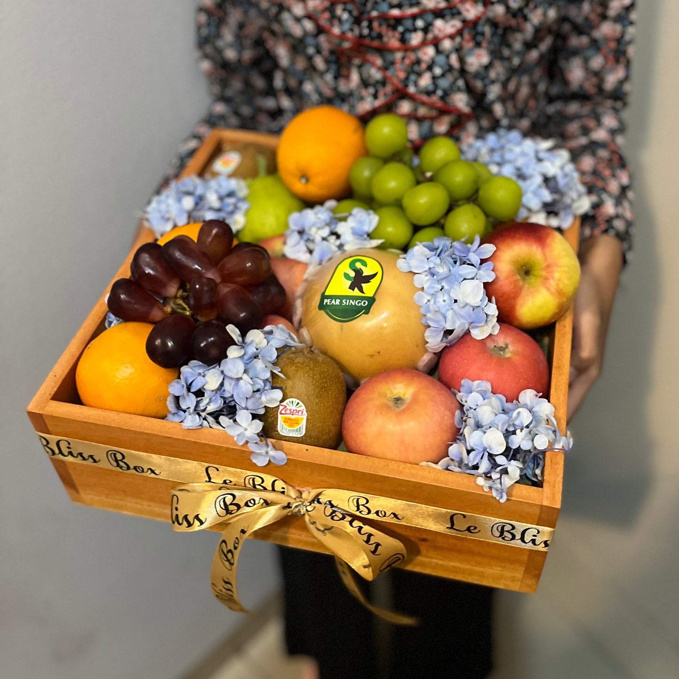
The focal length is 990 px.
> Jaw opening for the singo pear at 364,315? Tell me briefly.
Measured across, the singo pear at 364,315 comes to 99 mm.
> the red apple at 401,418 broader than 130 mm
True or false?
false
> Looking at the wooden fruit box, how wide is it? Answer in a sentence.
From the image, the width of the wooden fruit box is estimated at 342 mm.
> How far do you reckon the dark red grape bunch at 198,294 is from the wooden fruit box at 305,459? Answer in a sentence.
Measured in 3D, the distance from the dark red grape bunch at 198,294 to the wooden fruit box at 305,459 is 129 mm.
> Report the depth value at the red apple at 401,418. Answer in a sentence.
The range from the camera to the red apple at 401,418 is 614 mm.
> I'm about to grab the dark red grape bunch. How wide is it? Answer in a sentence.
The physical width of the dark red grape bunch comes out to 109 mm.
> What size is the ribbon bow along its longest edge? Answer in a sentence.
Measured end to end, the ribbon bow is approximately 153 mm.
